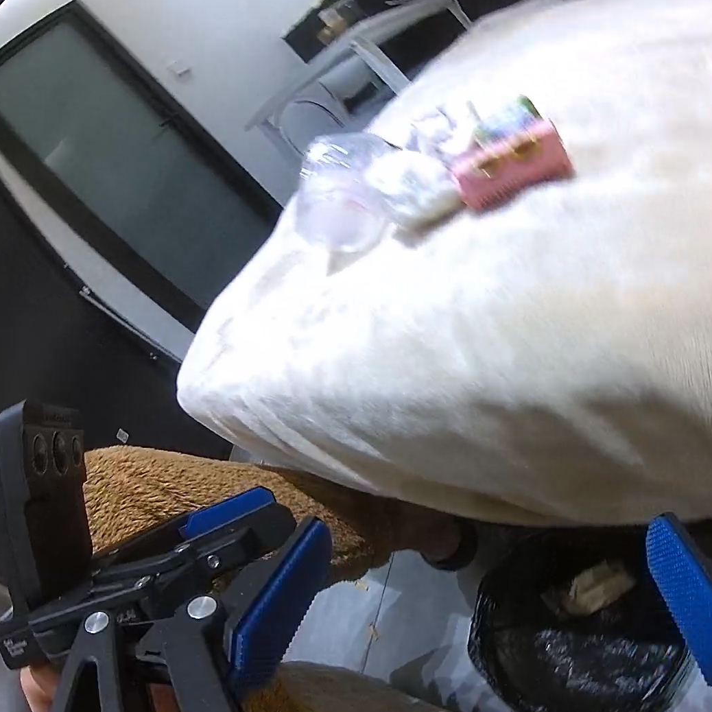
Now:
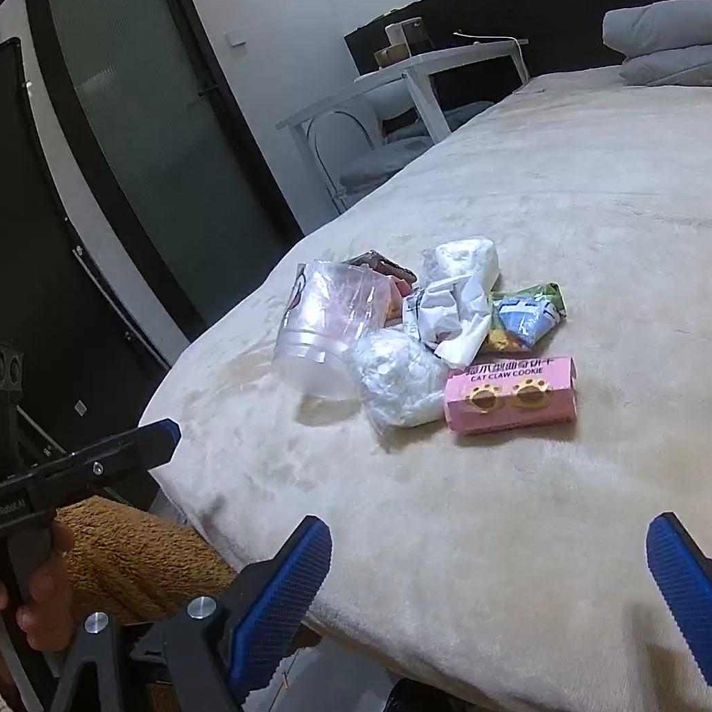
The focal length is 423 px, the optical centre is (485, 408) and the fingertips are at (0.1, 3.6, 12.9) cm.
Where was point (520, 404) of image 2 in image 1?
[519, 158]
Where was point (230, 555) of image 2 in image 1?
[279, 422]
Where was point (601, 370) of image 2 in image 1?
[582, 136]
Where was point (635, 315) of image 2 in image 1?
[600, 102]
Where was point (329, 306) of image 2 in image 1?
[341, 162]
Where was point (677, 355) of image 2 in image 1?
[643, 112]
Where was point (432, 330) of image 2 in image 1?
[431, 141]
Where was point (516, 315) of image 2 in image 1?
[500, 124]
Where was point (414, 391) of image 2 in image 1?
[428, 186]
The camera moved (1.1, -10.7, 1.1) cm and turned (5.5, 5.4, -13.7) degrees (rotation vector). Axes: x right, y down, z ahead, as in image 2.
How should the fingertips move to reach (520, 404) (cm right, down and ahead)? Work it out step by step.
In image 1: (519, 158)
Lens distortion: too large to triangulate
Depth by eye ~ 19.7 cm
Right of the camera = (x - centre x) * depth / focal length = (520 - 485) * 19.7 / 423 = 1.6 cm
Down from the camera = (y - centre y) * depth / focal length = (404 - 408) * 19.7 / 423 = -0.2 cm
From the fingertips = (right, down, depth) - fingertips = (1.6, -0.2, 19.7) - (0.1, 3.6, 12.9) = (1.5, -3.8, 6.8) cm
Between the fingers? no
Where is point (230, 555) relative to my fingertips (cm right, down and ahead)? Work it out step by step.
In image 1: (279, 422)
Lens distortion: too large to triangulate
Depth by eye ~ 24.6 cm
Right of the camera ~ -18.0 cm
Down from the camera ~ 10.4 cm
From the fingertips = (right, down, depth) - fingertips = (-18.0, 10.4, 24.6) - (0.1, 3.6, 12.9) = (-18.1, 6.8, 11.7) cm
Between the fingers? no
